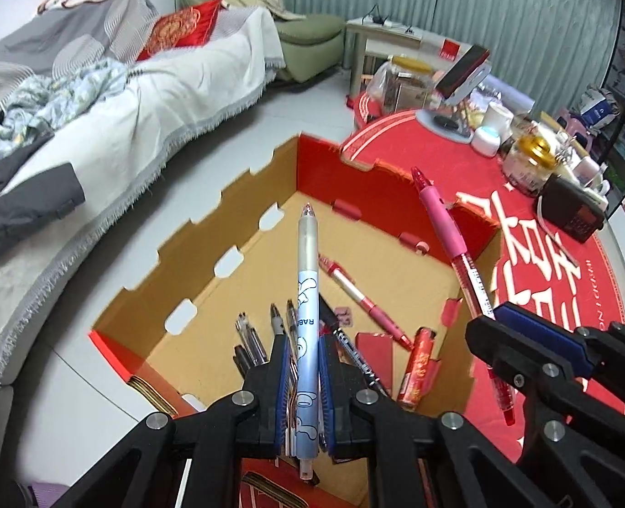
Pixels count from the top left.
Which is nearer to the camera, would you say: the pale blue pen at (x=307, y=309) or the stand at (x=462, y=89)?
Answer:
pale blue pen
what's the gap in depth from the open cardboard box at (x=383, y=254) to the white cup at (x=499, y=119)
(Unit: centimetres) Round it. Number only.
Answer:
14
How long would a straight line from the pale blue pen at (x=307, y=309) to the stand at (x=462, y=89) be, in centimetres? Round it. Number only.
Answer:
57
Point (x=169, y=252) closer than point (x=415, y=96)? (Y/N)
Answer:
Y.
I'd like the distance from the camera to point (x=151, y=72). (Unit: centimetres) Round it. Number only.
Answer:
69
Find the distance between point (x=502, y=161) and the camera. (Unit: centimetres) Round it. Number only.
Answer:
49
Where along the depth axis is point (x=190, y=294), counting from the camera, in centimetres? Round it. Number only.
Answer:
26
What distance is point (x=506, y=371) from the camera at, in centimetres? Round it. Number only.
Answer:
8
